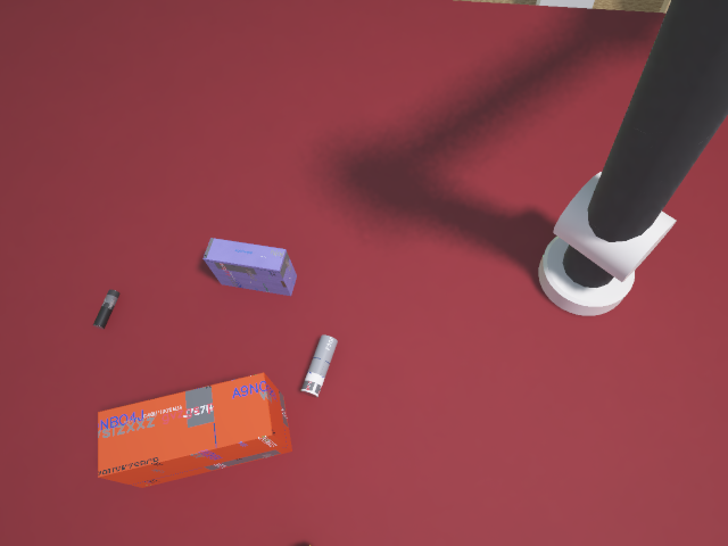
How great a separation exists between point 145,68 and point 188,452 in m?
0.664

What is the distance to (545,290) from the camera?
0.668m

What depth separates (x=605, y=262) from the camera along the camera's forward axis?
0.556 meters

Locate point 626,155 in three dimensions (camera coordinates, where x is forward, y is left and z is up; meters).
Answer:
(0.425, -0.201, 0.090)

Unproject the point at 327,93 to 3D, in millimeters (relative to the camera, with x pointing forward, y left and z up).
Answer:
(853, 57, 276)

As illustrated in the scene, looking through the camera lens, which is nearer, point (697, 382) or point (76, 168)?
point (697, 382)

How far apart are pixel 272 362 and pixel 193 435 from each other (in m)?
0.150

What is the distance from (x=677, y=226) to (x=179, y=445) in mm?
641

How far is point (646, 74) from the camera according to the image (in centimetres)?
36.0

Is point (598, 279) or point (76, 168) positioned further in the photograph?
point (76, 168)

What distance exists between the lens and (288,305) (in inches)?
27.39

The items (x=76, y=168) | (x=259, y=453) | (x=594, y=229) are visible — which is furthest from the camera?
(x=76, y=168)

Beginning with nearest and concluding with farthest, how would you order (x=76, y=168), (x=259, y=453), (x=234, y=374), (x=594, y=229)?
1. (x=594, y=229)
2. (x=259, y=453)
3. (x=234, y=374)
4. (x=76, y=168)

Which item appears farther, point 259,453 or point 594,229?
point 259,453

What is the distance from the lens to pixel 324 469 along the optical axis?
0.603 meters

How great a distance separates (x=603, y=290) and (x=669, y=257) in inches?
4.77

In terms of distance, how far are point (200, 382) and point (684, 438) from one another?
54.2cm

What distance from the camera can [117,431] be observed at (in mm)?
540

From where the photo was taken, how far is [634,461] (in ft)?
1.911

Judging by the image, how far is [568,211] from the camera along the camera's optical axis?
561 mm

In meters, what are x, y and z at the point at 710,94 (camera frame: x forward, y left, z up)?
(0.333, -0.208, 0.107)

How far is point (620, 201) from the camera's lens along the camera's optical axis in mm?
475

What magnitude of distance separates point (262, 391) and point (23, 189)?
0.539 meters
